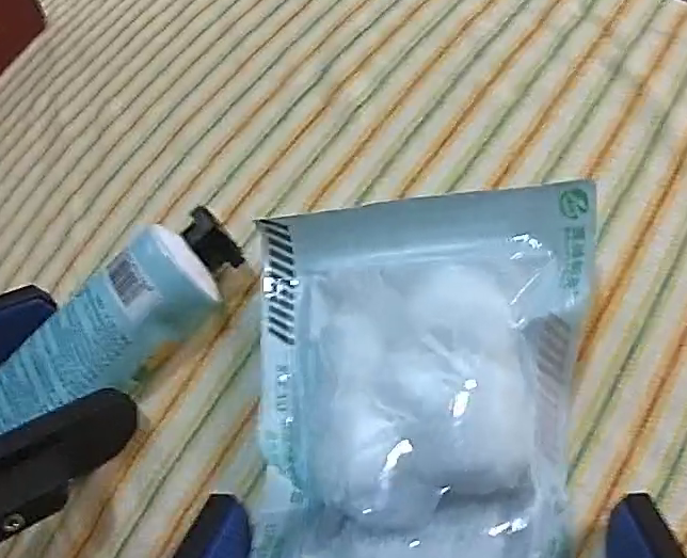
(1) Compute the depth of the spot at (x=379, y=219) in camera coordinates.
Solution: Close to 12.4 centimetres.
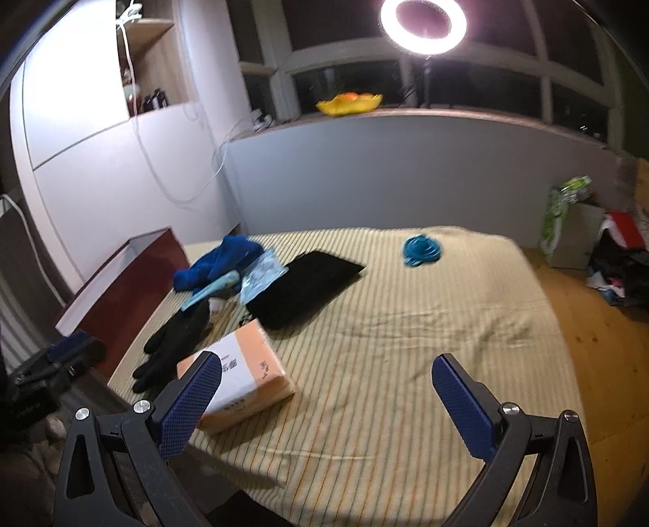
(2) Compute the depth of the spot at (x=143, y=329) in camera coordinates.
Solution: Close to 34.8 centimetres.
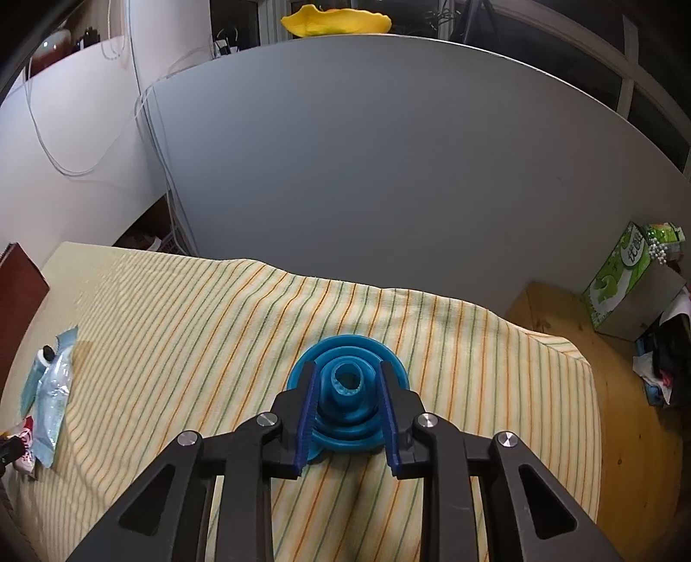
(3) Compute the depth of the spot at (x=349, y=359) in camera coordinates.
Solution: Close to 12.2 centimetres.
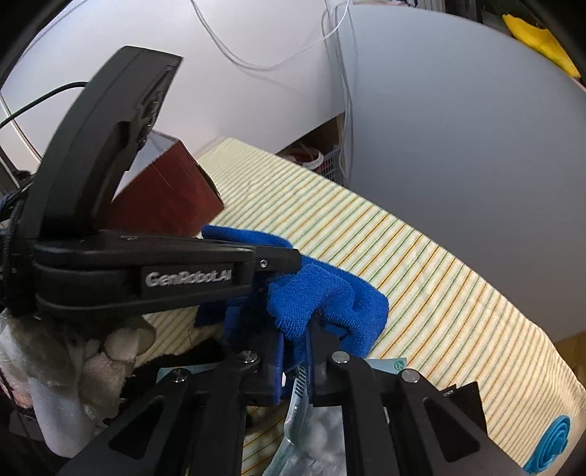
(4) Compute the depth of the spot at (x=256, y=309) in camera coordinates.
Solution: Close to 11.8 centimetres.
